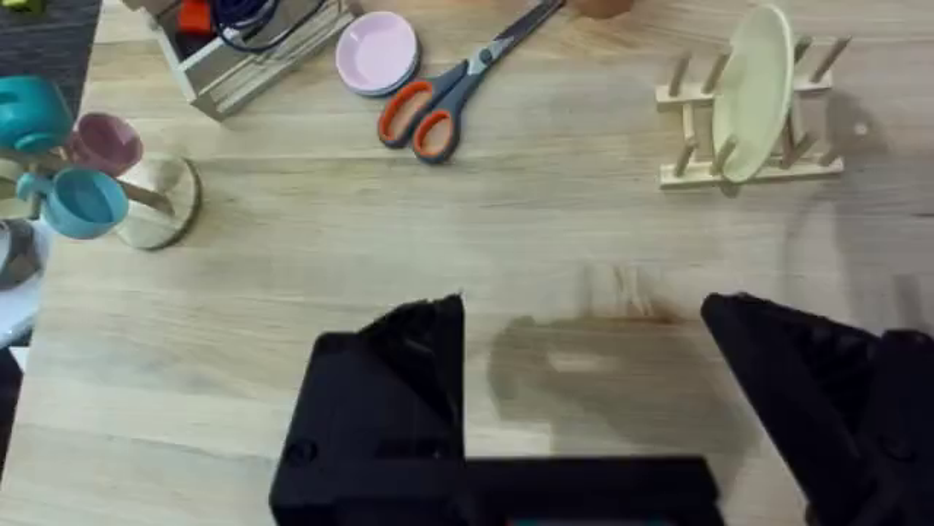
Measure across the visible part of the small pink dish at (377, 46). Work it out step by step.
Real span ≈ 8.0 cm
Opposite edges: (340, 75), (414, 31)
Apparent span = sqrt((414 - 340)^2 + (75 - 31)^2) = 86 px
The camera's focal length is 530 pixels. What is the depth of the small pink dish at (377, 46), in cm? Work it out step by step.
Distance from the camera = focal length * real span / apparent span = 530 * 8.0 / 86 = 49.3 cm
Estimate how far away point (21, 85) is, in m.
0.367
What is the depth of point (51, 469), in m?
0.509
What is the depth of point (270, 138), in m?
0.523
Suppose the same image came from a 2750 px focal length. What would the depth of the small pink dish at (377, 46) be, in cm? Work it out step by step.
Distance from the camera = focal length * real span / apparent span = 2750 * 8.0 / 86 = 255.8 cm
